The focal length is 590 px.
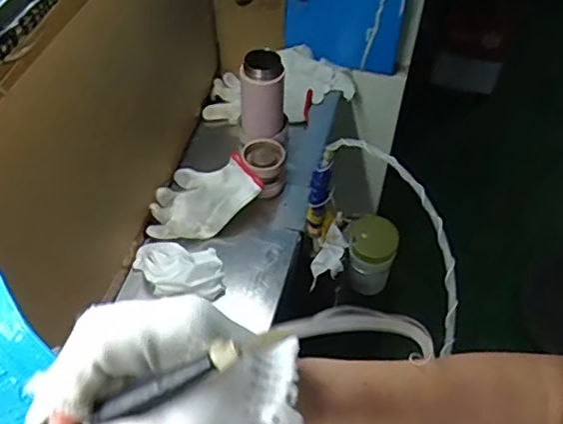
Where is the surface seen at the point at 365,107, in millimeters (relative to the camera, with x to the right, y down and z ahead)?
(170, -210, 1183)

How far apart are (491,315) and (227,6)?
51.84 inches

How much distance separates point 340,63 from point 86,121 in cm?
56.9

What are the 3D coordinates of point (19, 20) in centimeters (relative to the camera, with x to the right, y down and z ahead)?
(-22.5, -16.4, 50.5)

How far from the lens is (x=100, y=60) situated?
693 mm

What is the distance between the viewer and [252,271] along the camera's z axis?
33.27 inches

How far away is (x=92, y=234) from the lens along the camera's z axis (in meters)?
0.786

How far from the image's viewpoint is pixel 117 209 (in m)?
0.814

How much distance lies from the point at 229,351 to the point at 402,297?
3.244 ft

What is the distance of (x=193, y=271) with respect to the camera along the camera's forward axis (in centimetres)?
78.7

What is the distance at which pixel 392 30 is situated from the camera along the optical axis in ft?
3.378

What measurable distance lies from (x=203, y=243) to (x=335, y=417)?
58.1 cm

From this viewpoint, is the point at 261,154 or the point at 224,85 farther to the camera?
the point at 224,85

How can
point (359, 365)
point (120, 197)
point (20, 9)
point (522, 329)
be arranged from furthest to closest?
point (522, 329) > point (120, 197) > point (20, 9) > point (359, 365)

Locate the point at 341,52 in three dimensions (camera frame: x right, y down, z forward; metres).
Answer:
(0.114, -0.301, 1.111)

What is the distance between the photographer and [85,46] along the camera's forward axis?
673 mm

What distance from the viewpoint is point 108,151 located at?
2.521 ft

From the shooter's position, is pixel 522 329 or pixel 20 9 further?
pixel 522 329

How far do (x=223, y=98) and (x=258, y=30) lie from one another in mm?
138

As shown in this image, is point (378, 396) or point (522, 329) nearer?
point (378, 396)

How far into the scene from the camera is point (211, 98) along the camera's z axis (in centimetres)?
107.8

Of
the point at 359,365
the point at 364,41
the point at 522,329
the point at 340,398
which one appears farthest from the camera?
the point at 522,329

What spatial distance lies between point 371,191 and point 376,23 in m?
0.448
